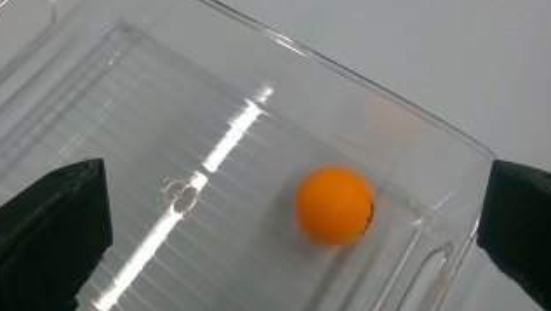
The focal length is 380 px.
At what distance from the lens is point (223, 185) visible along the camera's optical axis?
232mm

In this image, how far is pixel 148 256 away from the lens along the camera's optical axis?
21.8 cm

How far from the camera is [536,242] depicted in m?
0.077

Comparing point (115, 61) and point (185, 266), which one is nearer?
point (185, 266)

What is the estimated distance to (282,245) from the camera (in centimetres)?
21.9

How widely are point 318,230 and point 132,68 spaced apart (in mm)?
176

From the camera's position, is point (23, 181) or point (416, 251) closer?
point (416, 251)

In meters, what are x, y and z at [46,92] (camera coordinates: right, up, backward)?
(-0.163, 0.044, -0.260)

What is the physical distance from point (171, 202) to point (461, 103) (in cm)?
19.6

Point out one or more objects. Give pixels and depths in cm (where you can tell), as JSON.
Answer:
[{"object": "clear tray", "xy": [240, 124]}, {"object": "ball", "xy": [336, 204], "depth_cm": 18.3}]

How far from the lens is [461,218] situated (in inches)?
8.76

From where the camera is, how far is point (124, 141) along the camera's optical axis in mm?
244

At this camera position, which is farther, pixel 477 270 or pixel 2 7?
pixel 2 7

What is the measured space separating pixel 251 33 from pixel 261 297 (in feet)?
0.592

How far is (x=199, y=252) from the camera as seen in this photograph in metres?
0.218

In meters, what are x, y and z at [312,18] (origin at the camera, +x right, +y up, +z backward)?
(0.027, 0.102, -0.278)

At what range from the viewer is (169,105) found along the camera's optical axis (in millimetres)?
253

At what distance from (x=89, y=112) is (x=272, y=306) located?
17.5 cm
